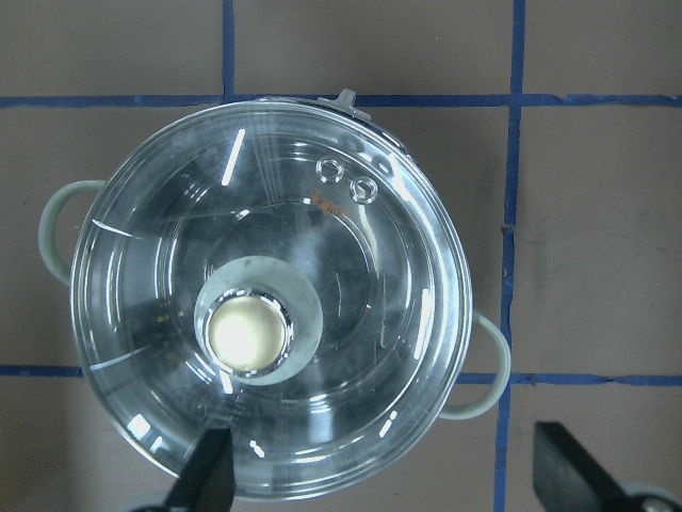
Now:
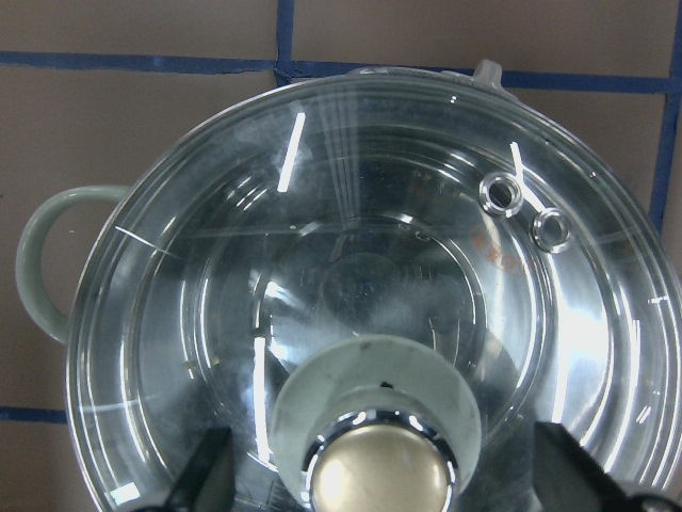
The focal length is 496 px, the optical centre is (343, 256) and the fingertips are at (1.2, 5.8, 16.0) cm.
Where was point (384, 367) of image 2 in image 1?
[258, 272]
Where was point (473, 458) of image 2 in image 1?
[319, 331]
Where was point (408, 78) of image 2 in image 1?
[278, 105]
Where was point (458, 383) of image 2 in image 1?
[306, 284]
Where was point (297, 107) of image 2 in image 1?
[213, 125]
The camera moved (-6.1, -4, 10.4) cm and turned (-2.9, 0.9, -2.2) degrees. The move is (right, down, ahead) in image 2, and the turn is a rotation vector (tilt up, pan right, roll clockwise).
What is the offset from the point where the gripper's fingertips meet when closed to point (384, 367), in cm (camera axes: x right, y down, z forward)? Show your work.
Same point in image 1: (258, 272)
Lens distortion: small
Corrected for the turn = (258, 272) rotated by (2.9, -0.9, 2.2) degrees = (250, 243)
Parallax in x = 250 - 384 = -134 px
Pixels from centre = 250 - 343 = -93 px
Depth = (focal length × move right - pixels from centre × move ahead) / parallax = (496 × (-6.1) - (-93) × 10.4) / (-134) = (-3025.6 - (-967.2)) / (-134) = -2058.4 / (-134) = 15.4 cm
Right of the camera = (x - centre x) × depth / focal length = (384 - 343) × 15.4 / 496 = 1.3 cm
Down from the camera = (y - centre y) × depth / focal length = (367 - 256) × 15.4 / 496 = 3.4 cm
Offset = (right, down, depth) - fingertips = (1.3, 3.4, 15.4) - (1.2, 5.8, 16.0) = (0.1, -2.4, -0.6) cm
Is that point where the fingertips would close? no
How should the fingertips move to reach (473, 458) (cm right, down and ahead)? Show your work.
Same point in image 1: (319, 331)
Lens distortion: small
Corrected for the turn = (319, 331) rotated by (2.9, -0.9, 2.2) degrees = (309, 304)
Parallax in x = 309 - 473 = -164 px
Pixels from centre = 309 - 343 = -34 px
Depth = (focal length × move right - pixels from centre × move ahead) / parallax = (496 × (-6.1) - (-34) × 10.4) / (-164) = (-3025.6 - (-353.6)) / (-164) = -2672 / (-164) = 16.3 cm
Right of the camera = (x - centre x) × depth / focal length = (473 - 343) × 16.3 / 496 = 4.3 cm
Down from the camera = (y - centre y) × depth / focal length = (458 - 256) × 16.3 / 496 = 6.6 cm
Offset = (right, down, depth) - fingertips = (4.3, 6.6, 16.3) - (1.2, 5.8, 16.0) = (3.1, 0.8, 0.3) cm
Is that point where the fingertips would close? maybe
